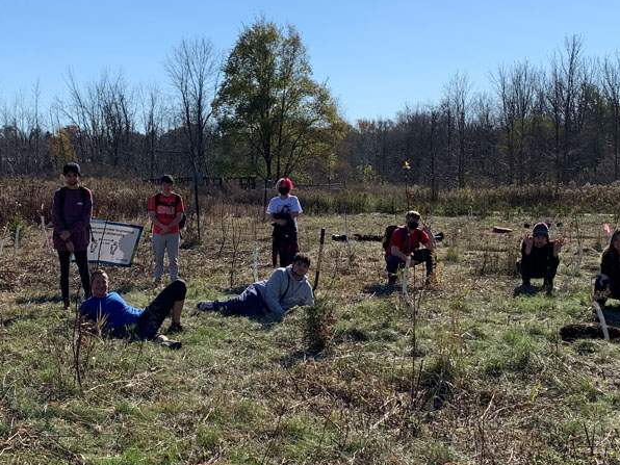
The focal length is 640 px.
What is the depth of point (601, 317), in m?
5.812
